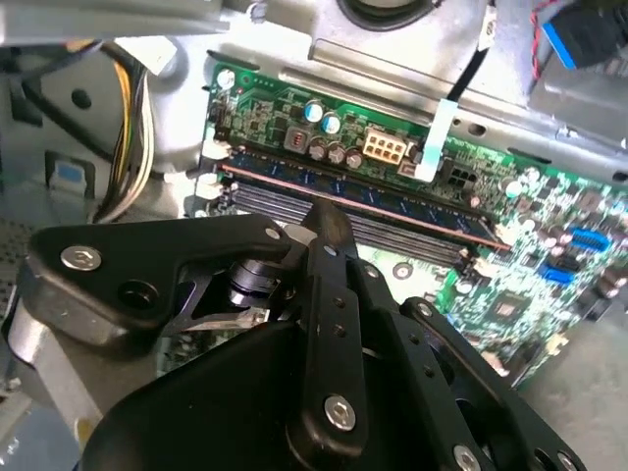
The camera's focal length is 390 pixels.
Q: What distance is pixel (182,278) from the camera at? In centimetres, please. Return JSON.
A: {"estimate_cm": 8.5}
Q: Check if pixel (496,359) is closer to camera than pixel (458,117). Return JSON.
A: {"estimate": false}
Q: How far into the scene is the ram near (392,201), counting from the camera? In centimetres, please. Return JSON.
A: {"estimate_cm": 18.3}
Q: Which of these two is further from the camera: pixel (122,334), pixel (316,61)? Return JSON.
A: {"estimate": "pixel (316,61)"}
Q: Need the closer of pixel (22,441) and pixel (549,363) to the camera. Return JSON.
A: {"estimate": "pixel (22,441)"}
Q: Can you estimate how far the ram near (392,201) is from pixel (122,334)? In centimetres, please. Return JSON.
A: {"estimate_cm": 14.1}
